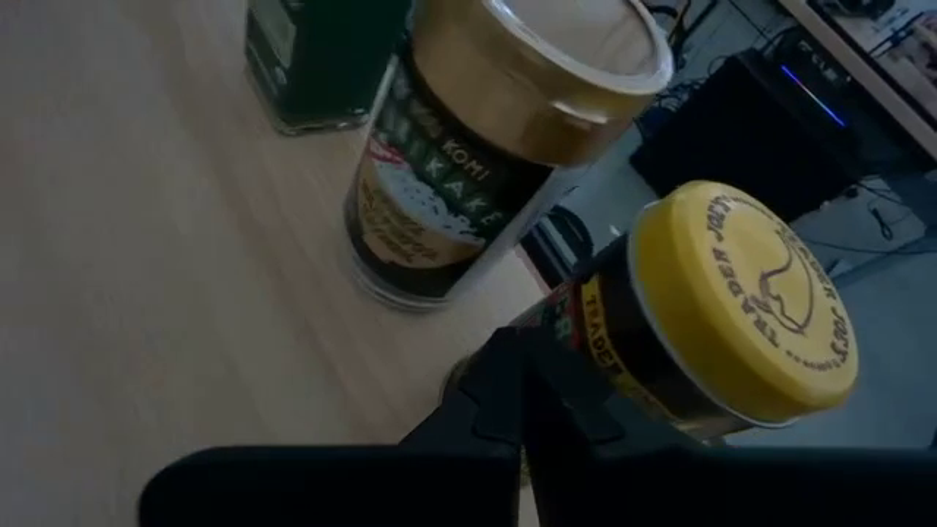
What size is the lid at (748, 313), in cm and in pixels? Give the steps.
Physical size ~ 4.5 cm
Endpoints: (670, 197), (813, 410)
Apparent size = sqrt((813 - 670)**2 + (410 - 197)**2) = 257 px
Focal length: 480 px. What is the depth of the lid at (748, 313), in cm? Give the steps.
Distance = focal length * physical size / apparent size = 480 * 4.5 / 257 = 8.4 cm
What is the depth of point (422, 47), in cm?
10.9
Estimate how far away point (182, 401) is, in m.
0.13
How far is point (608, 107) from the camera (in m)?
0.10
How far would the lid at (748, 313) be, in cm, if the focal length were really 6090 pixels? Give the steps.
Distance = focal length * physical size / apparent size = 6090 * 4.5 / 257 = 106.6 cm
